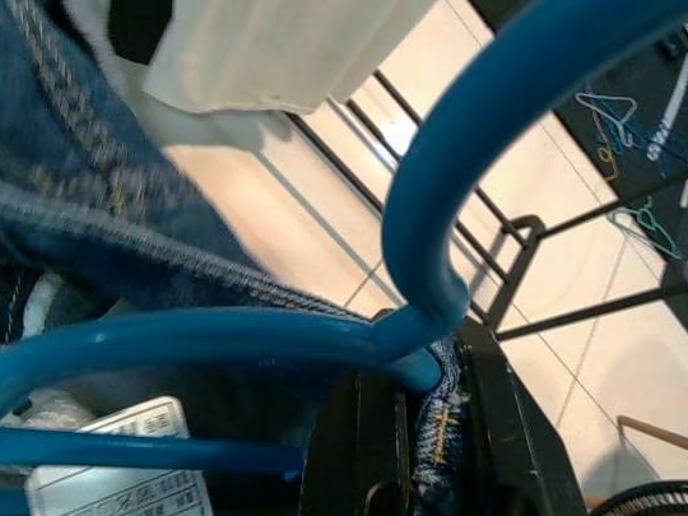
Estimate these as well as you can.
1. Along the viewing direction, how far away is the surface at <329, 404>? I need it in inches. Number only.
3.0
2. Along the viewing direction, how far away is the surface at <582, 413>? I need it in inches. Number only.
42.6
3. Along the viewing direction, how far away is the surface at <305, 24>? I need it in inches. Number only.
24.0
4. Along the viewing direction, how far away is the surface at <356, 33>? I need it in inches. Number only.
24.9
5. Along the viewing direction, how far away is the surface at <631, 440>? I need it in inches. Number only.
44.9
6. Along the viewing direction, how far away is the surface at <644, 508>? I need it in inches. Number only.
22.7
